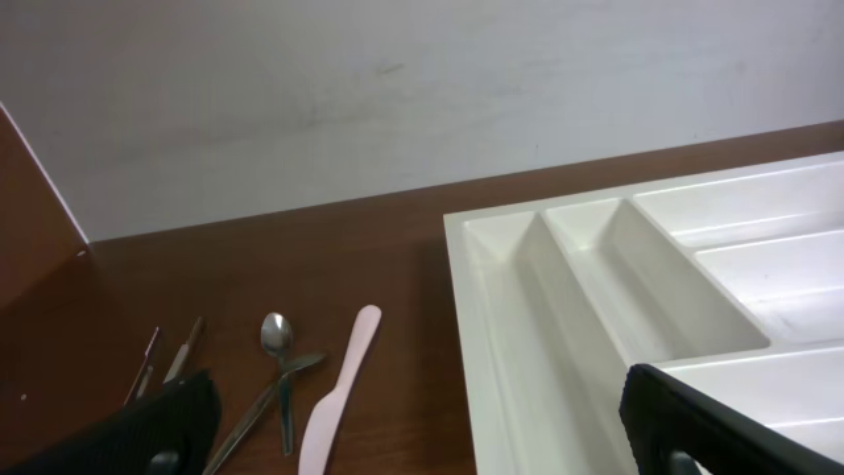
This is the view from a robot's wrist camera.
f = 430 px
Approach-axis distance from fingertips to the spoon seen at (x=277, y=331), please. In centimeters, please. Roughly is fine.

22 cm

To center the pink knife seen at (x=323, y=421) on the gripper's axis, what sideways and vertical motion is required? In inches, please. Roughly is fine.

Left by 3 in, then down by 7 in

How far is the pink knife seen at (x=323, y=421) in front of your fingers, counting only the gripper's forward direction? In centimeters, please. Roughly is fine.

14 cm

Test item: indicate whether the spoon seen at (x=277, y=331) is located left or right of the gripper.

Left

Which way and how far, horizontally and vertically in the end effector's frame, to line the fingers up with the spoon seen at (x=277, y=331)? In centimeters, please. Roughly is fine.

Left by 13 cm, then down by 16 cm

